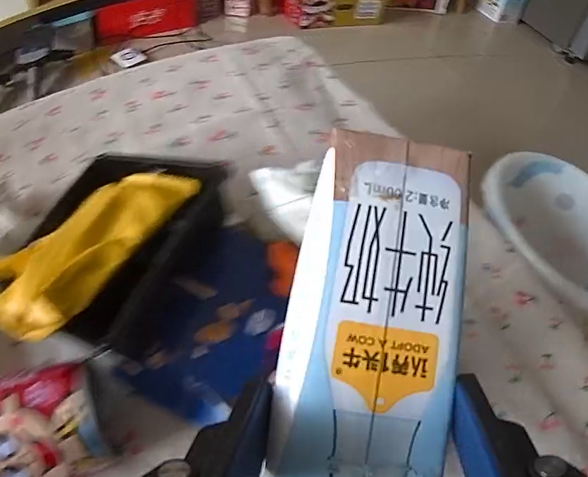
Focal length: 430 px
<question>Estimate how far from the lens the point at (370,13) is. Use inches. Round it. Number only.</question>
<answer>46</answer>
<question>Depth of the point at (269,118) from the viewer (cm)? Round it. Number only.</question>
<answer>34</answer>
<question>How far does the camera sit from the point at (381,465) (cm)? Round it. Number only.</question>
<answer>10</answer>
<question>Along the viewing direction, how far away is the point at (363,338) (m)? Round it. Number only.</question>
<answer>0.11</answer>
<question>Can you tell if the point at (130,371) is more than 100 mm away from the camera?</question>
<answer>yes</answer>
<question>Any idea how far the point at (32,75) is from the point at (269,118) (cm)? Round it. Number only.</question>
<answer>86</answer>
